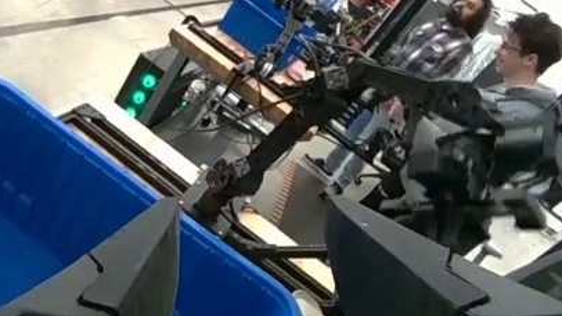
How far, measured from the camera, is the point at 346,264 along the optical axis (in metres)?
0.097

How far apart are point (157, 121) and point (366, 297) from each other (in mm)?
2338

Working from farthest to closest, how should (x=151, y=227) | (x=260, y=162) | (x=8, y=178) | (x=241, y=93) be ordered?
(x=241, y=93) → (x=260, y=162) → (x=8, y=178) → (x=151, y=227)

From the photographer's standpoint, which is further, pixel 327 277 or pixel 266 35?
pixel 266 35

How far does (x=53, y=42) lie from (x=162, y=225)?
3215 mm

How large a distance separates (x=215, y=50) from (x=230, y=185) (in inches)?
47.32

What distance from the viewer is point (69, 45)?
9.576ft

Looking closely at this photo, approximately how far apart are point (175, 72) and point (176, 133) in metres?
0.495

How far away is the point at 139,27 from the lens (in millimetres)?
3855

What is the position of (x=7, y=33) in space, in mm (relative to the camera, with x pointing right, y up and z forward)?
(-1704, 774, 2559)

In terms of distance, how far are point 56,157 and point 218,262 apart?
26.7cm

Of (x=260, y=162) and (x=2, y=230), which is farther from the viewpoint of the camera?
(x=260, y=162)

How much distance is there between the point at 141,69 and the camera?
229.8 centimetres

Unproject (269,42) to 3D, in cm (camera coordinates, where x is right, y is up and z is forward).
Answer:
(-6.3, 55.5, 214.4)

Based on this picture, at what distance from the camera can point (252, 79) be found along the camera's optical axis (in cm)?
197.7

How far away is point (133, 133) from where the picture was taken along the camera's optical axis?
3.397ft

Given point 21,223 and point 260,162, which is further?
point 260,162

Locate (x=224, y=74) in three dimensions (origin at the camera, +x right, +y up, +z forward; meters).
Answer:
(-0.245, 0.361, 1.905)

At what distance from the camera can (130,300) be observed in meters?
0.062

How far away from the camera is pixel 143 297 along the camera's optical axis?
68 millimetres

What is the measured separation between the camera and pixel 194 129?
8.869ft

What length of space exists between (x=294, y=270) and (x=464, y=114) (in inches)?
20.05

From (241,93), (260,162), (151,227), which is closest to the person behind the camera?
(151,227)
